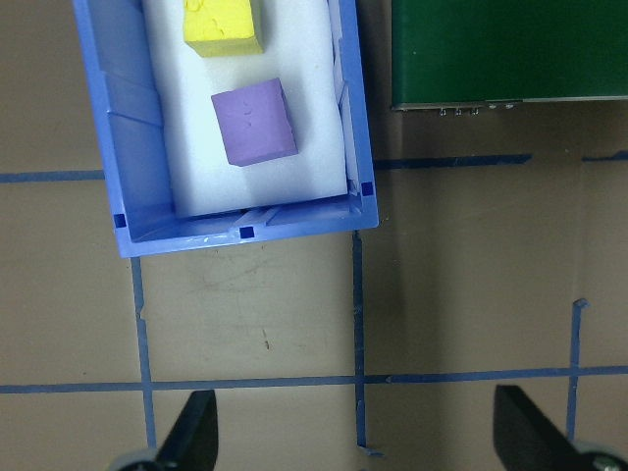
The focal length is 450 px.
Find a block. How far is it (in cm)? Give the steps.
Location: (256, 130)
Endpoints: (245, 87), (264, 160)
Span in pixels = √((264 − 245)² + (160 − 87)²) = 75 px
Physical span ≈ 6.2 cm
Depth = focal length × physical span / span in pixels = 450 × 6.2 / 75 = 37.2 cm
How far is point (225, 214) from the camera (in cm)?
45.2
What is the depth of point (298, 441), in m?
0.527
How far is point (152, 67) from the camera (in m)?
0.424
